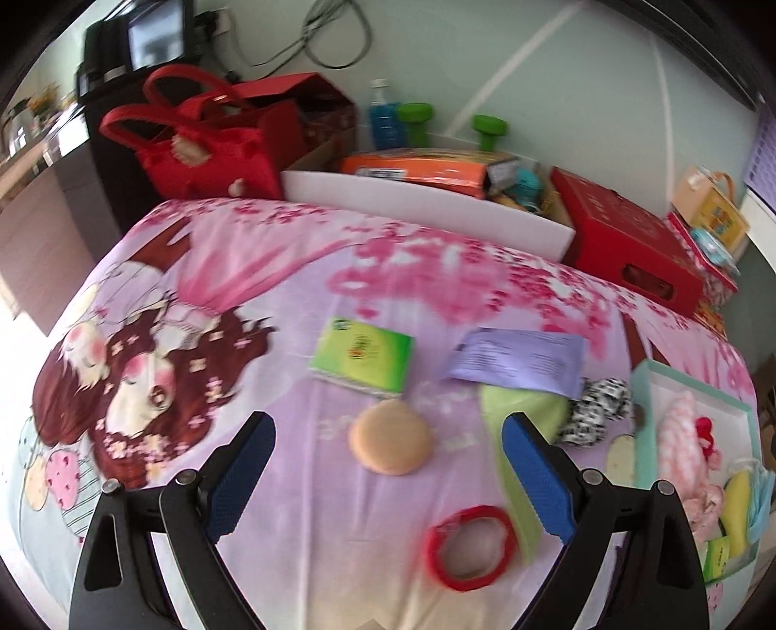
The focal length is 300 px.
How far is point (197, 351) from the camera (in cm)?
21.4
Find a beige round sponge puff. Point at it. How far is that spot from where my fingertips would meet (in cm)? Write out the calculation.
Where the fingertips would meet: at (385, 411), depth ≈ 13.1 cm
Beige round sponge puff: at (392, 440), depth ≈ 17.2 cm
Ahead = object depth − fingertip depth = 17.2 − 13.1 = 4.1 cm
Right of the fingertips ≈ 0.4 cm
Down from the fingertips ≈ 3.0 cm
Distance = √(ahead² + right² + down²) = √(4.1² + 0.4² + 3.0²) = 5.1 cm
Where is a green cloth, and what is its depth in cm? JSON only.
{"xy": [548, 410], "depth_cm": 16.3}
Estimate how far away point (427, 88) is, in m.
0.448
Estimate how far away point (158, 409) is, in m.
0.179
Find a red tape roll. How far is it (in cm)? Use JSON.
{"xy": [437, 537], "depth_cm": 13.7}
